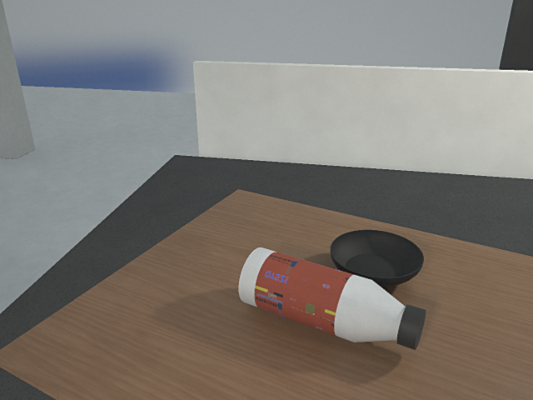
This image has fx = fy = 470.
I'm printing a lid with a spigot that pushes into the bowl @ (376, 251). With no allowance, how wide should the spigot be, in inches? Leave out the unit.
3
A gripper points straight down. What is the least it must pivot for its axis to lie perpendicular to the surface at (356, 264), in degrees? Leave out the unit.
0
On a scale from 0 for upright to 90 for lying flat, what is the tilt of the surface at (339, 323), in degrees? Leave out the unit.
2
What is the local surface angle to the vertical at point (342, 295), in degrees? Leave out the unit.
53
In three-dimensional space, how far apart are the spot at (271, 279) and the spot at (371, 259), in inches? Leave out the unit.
5
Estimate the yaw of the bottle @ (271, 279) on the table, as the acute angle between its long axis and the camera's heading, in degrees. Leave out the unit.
60
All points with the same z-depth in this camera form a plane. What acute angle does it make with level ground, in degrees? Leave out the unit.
65
